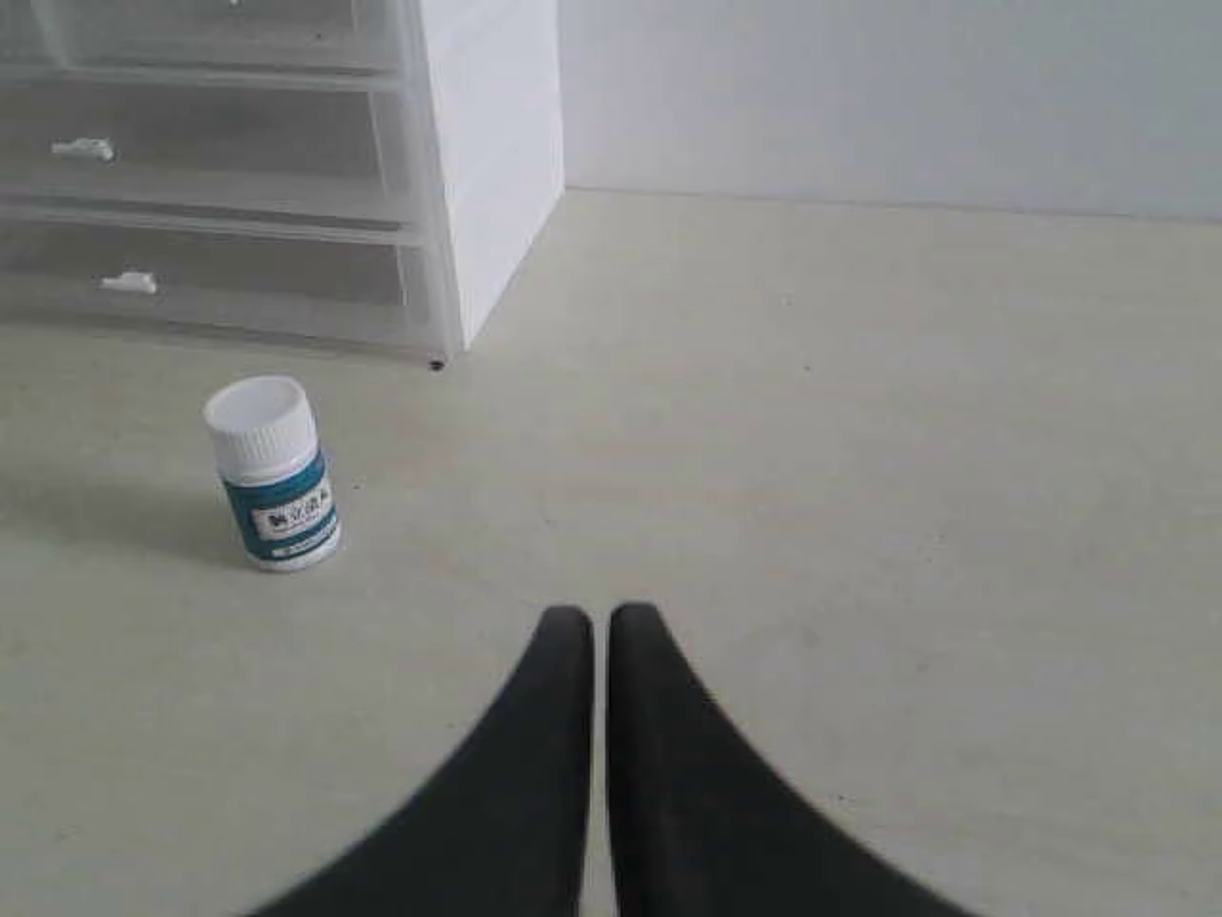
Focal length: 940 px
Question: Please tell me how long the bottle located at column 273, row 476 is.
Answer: 7.7 cm

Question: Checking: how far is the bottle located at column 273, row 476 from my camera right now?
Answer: 34.7 cm

